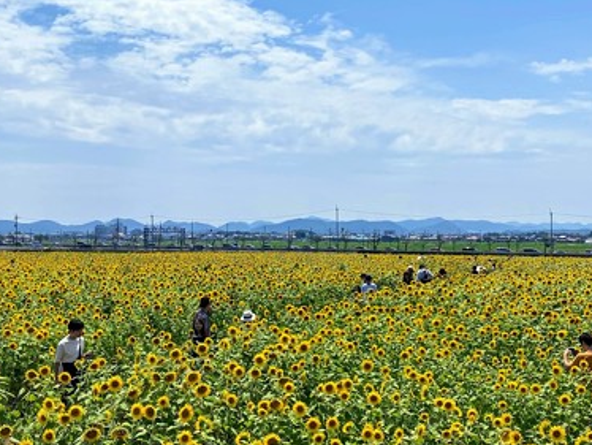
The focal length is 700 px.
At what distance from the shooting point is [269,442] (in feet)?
15.9

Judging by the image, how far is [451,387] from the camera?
7.73 meters

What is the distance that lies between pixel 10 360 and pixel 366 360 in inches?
215

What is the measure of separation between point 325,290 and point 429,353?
1192 cm

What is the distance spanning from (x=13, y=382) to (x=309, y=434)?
6400 millimetres

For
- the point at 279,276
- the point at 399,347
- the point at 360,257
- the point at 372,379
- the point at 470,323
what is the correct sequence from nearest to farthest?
the point at 372,379 → the point at 399,347 → the point at 470,323 → the point at 279,276 → the point at 360,257

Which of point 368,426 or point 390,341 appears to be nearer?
point 368,426

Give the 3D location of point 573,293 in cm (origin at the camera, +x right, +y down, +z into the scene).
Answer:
(629, 164, 1631)

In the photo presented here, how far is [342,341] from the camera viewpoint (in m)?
9.38

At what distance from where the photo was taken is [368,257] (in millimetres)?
39862

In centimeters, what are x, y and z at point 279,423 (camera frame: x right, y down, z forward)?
(-14, 164, 563)

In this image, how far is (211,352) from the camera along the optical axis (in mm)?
8991

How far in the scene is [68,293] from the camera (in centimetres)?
1699

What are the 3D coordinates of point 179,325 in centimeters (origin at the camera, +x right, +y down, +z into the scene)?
(-245, 217, 1444)

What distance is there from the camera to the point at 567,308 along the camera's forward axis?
46.1 ft

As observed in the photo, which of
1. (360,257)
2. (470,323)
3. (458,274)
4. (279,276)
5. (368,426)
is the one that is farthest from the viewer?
(360,257)

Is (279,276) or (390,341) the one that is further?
(279,276)

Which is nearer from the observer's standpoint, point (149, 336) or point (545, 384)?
point (545, 384)

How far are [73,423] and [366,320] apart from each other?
7559mm

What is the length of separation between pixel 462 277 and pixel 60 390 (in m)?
20.3

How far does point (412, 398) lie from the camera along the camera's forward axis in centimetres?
677

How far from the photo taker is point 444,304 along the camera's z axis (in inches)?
629

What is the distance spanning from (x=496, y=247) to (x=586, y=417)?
73.9 m
